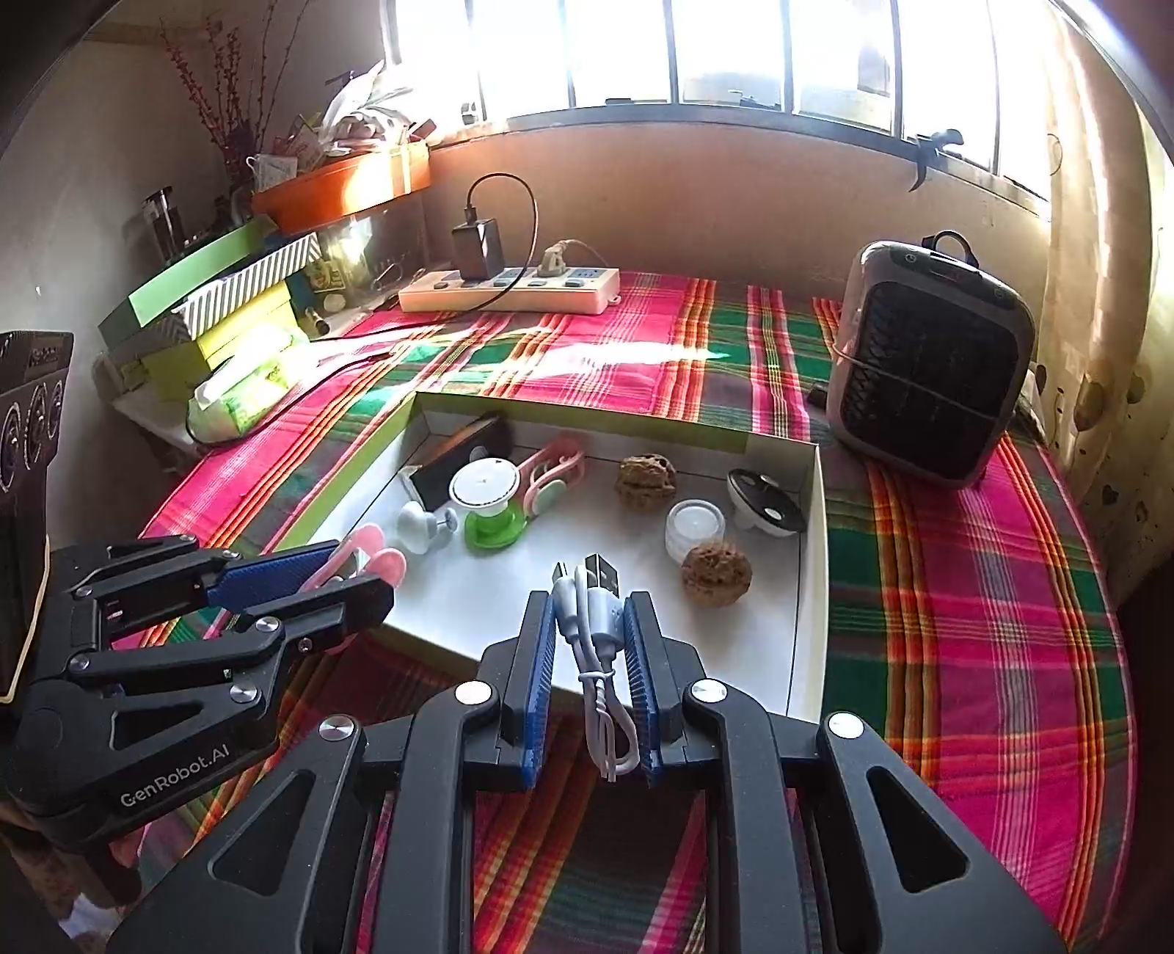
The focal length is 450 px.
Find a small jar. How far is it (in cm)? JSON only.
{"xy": [694, 525], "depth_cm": 19.9}
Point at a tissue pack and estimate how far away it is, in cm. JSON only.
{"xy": [243, 382], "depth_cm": 32.5}
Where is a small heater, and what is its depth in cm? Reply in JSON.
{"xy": [929, 368], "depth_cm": 18.1}
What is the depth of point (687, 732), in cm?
7.3
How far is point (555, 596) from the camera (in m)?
0.123
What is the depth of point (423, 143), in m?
0.479
